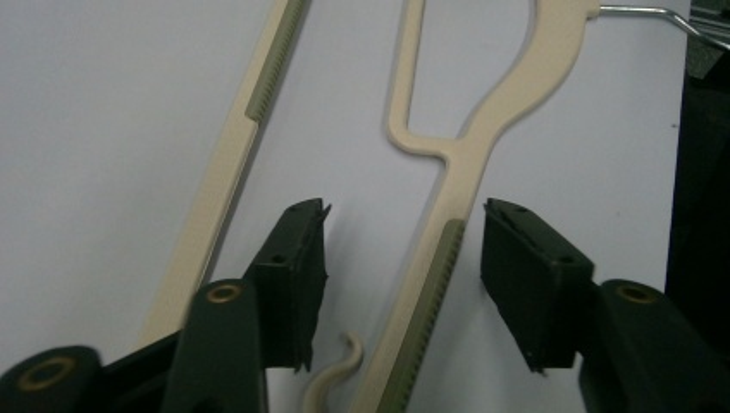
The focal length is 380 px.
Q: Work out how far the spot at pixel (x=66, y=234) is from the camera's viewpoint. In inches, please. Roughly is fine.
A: Depth: 5 inches.
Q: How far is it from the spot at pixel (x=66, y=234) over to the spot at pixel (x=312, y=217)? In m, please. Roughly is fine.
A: Close to 0.09 meters.
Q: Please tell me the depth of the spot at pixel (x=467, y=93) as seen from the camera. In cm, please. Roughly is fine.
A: It's 14 centimeters away.
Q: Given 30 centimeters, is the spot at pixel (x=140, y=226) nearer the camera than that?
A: yes
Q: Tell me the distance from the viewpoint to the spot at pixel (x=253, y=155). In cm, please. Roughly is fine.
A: It's 13 centimeters away.
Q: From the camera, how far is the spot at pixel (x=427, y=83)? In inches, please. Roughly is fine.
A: That's 5 inches.
